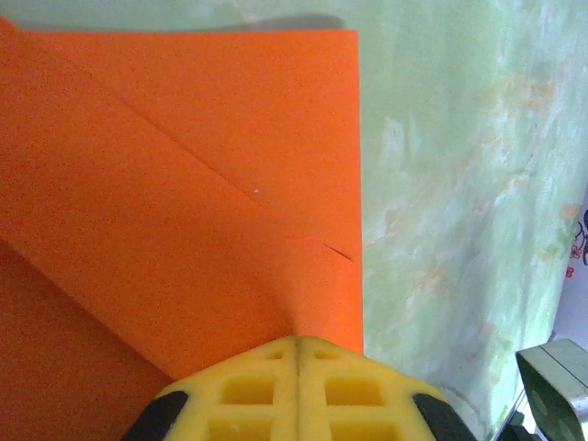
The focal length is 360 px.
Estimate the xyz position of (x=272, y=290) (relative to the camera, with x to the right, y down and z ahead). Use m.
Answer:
(-0.005, 0.017, 0.085)

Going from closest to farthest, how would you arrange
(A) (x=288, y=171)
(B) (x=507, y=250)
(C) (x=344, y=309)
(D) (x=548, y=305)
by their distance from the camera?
(A) (x=288, y=171)
(C) (x=344, y=309)
(B) (x=507, y=250)
(D) (x=548, y=305)

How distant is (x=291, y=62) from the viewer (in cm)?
7.5

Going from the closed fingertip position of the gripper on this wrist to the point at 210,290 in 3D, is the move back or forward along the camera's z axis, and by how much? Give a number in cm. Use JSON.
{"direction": "back", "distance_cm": 2.2}

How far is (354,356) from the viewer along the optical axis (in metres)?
0.08

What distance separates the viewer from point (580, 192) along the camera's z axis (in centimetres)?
44.4

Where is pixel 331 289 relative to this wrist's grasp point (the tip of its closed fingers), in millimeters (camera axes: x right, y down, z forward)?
(9, -10, 7)

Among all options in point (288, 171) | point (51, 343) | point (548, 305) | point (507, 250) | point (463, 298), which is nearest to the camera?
point (51, 343)

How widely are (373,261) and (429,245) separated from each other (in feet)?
0.14

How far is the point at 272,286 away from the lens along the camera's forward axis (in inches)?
3.35

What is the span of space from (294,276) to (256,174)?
0.095 ft

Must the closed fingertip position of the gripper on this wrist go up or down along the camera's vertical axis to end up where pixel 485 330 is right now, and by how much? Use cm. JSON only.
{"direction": "down", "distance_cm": 4.5}

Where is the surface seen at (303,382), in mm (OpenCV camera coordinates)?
(2, 31, 68)

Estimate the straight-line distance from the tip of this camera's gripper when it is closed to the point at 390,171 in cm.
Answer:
5.6

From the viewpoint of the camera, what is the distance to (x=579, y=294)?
54.2 cm

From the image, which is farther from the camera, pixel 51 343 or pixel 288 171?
pixel 288 171

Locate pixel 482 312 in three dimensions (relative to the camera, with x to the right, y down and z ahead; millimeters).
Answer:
(120, 59, 227)

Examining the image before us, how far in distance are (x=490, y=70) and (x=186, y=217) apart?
0.15 meters

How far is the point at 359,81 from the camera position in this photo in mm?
93

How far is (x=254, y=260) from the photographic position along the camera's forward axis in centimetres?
8.0

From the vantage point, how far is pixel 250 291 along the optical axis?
3.17 inches

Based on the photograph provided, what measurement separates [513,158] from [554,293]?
358mm

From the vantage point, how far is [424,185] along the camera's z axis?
0.13 meters

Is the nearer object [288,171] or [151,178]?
[151,178]

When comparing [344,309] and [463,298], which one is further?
[463,298]

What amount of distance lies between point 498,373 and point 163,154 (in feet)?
1.12

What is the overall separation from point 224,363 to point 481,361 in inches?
9.41
